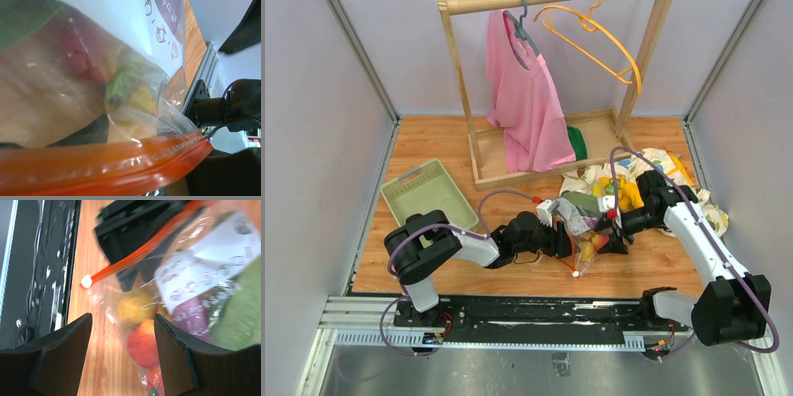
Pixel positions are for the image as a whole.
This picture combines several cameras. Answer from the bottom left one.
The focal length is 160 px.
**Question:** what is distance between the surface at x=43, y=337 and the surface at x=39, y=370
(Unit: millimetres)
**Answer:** Straight line: 28 mm.

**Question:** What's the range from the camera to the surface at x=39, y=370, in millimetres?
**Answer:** 64 mm.

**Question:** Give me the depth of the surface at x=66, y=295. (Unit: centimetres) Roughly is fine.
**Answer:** About 30 cm.

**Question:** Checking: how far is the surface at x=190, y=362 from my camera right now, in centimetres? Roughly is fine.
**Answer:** 6 cm or so.

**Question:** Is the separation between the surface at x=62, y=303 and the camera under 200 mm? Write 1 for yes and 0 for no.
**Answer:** 0

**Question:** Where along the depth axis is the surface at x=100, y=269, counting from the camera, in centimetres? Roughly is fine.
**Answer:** It's roughly 30 cm from the lens.

